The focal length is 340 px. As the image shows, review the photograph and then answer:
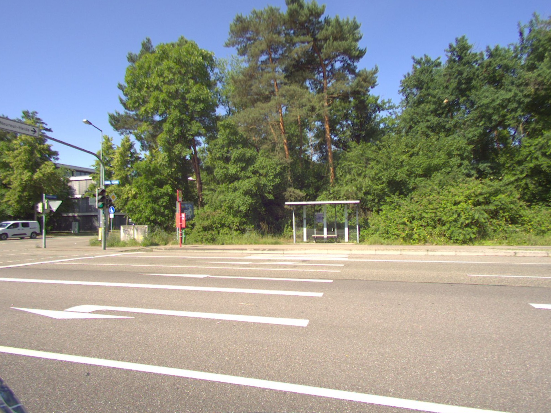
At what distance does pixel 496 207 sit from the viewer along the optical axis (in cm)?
1704

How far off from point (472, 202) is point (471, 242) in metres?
1.99

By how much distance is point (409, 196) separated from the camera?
2144 centimetres

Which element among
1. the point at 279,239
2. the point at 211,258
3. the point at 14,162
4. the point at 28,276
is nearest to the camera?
the point at 28,276

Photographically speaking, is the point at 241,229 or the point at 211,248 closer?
the point at 211,248

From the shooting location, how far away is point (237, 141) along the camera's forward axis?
2316cm

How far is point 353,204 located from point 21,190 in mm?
35298

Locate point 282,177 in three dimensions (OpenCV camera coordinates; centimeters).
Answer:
(48, -187, 2283)

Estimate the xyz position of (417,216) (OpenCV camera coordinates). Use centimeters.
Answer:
(770, 54, 1905)

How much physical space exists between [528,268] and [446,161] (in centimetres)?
1287

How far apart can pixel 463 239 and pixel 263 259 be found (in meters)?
10.8

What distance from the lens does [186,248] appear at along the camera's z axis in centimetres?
1773

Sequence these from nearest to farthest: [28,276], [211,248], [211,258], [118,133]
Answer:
[28,276] → [211,258] → [211,248] → [118,133]

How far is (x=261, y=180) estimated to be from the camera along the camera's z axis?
21.8m

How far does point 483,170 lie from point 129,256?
82.5 ft

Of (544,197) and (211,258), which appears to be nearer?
(211,258)

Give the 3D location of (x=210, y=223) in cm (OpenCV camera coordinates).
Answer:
(-420, 105, 2204)

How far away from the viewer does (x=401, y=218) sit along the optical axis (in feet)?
66.0

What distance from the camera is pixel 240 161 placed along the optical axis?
22.1 meters

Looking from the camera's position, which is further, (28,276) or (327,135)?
(327,135)

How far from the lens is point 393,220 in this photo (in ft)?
65.5

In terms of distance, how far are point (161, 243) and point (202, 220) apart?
306cm

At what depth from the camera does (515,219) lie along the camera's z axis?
18.3m
